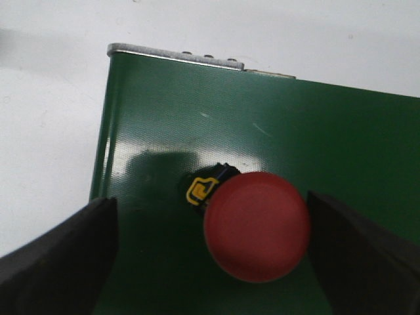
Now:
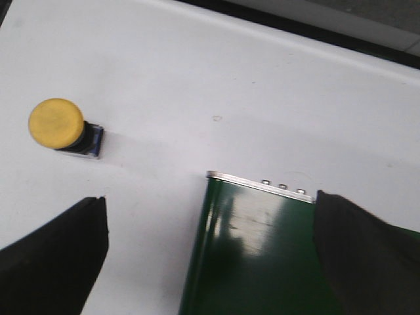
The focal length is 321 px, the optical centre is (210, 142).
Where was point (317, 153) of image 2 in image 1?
[264, 32]
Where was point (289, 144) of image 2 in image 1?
[229, 23]
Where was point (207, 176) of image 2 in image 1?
[110, 53]
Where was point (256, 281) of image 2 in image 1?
[180, 170]
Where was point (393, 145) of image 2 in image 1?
[355, 13]
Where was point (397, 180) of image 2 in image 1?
[361, 54]
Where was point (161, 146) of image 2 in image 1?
[67, 40]
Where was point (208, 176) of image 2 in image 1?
[111, 52]
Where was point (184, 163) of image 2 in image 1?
[99, 59]
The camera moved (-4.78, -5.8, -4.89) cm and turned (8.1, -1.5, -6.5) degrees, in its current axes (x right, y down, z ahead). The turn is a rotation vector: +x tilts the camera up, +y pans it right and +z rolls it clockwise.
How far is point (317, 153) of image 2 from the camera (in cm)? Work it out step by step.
Same point in image 1: (264, 32)
Lens distortion: small
With the camera's turn undone = (264, 32) rotated by (-8.1, 1.5, 6.5) degrees = (280, 87)
Parallax in y = 87 - 153 = -66 px
Pixels from centre = 87 - 142 = -55 px
Depth = (focal length * move down - pixels from centre * move ahead) / parallax = (321 * (-5.8) - (-55) * (-4.89)) / (-66) = (-1861.8 - 268.95) / (-66) = -2130.75 / (-66) = 32.3 cm
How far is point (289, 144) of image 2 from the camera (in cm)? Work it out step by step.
Same point in image 1: (229, 23)
Lens distortion: small
With the camera's turn undone = (229, 23) rotated by (-8.1, 1.5, 6.5) degrees = (247, 75)
Parallax in y = 75 - 144 = -69 px
Pixels from centre = 75 - 142 = -67 px
Depth = (focal length * move down - pixels from centre * move ahead) / parallax = (321 * (-5.8) - (-67) * (-4.89)) / (-69) = (-1861.8 - 327.63) / (-69) = -2189.43 / (-69) = 31.7 cm
